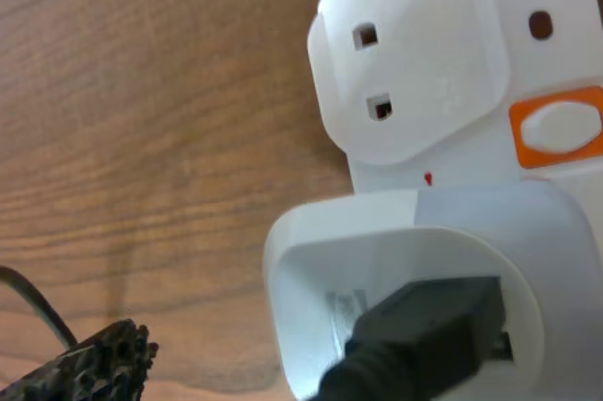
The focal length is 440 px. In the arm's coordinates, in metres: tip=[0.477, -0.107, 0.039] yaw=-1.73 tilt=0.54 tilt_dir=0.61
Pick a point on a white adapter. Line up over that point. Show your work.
White adapter: pixel (322, 261)
Going straight down, the gripper lands at: (345, 345)
Error right in the picture ≈ -0.001 m
Error up in the picture ≈ 0.020 m
Picture right, in the arm's axes = (cos(yaw), sin(yaw)) = (cos(-1.73), sin(-1.73)) = (-0.159, -0.987)
Picture up, in the arm's axes = (-sin(yaw), cos(yaw)) = (0.987, -0.159)
Move = error right × picture right + error up × picture up = -0.001 × (-0.159, -0.987) + 0.020 × (0.987, -0.159) = (0.020, -0.002) m
New position = tip + move = (0.477, -0.107) + (0.020, -0.002) = (0.497, -0.109) m
Distance to move = √(0.020² + (-0.002)²) = 0.02010 m
Lined up before the move (within 0.02 m)? 0.02010 ≥ 0.02, so no
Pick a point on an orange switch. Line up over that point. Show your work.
Orange switch: pixel (563, 127)
Going straight down, the gripper lands at: (345, 345)
Error right in the picture ≈ 0.043 m
Error up in the picture ≈ 0.047 m
Picture right, in the arm's axes = (cos(yaw), sin(yaw)) = (cos(-1.73), sin(-1.73)) = (-0.159, -0.987)
Picture up, in the arm's axes = (-sin(yaw), cos(yaw)) = (0.987, -0.159)
Move = error right × picture right + error up × picture up = 0.043 × (-0.159, -0.987) + 0.047 × (0.987, -0.159) = (0.040, -0.050) m
New position = tip + move = (0.477, -0.107) + (0.040, -0.050) = (0.517, -0.157) m
Distance to move = √(0.040² + (-0.050)²) = 0.064 m
Lined up before the move (within 0.02 m)? 0.064 ≥ 0.02, so no
